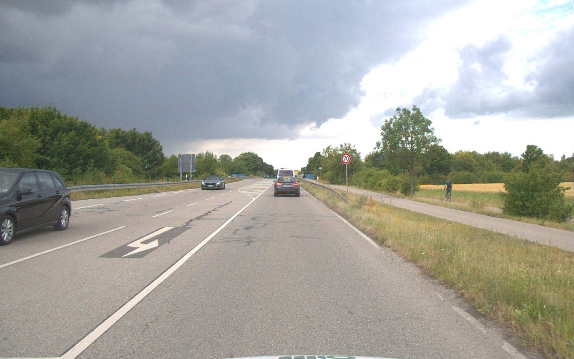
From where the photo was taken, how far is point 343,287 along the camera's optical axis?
661 cm

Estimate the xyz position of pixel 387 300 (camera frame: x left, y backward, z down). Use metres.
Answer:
(-1.18, -5.99, 1.46)

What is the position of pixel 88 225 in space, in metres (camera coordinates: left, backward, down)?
(5.89, -13.99, 1.35)

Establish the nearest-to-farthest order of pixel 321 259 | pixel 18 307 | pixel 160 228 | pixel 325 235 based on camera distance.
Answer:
pixel 18 307 < pixel 321 259 < pixel 325 235 < pixel 160 228

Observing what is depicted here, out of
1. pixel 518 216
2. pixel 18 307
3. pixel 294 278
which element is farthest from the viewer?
pixel 518 216

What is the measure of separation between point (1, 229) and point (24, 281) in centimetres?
401

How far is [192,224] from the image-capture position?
14.7m

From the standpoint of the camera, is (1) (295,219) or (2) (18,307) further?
(1) (295,219)

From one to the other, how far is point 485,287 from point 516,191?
15.0 meters

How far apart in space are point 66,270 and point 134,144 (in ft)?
220

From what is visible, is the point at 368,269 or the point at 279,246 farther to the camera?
the point at 279,246

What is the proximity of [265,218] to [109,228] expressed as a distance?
17.8 feet

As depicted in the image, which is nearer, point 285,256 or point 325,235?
point 285,256

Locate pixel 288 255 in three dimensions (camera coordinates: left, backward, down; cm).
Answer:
(7, -921, 143)

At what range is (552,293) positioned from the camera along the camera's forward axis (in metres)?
5.30

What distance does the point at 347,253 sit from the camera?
31.4ft

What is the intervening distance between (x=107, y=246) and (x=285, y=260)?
392cm

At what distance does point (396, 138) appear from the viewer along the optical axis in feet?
121

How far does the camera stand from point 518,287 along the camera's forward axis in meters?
5.26

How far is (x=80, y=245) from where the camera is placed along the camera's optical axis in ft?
33.2

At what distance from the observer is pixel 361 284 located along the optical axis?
6.86m

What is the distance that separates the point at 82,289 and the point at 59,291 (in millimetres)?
271

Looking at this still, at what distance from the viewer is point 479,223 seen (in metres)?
15.9
